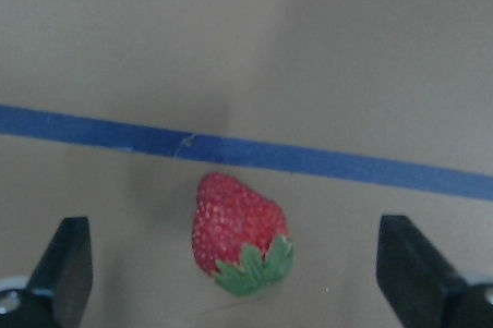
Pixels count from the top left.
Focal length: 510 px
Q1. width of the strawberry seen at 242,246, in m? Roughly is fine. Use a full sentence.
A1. For the strawberry seen at 242,246, the width is 0.03 meters.

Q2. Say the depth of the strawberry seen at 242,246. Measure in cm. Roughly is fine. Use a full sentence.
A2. In this image, the depth of the strawberry seen at 242,246 is roughly 16 centimeters.

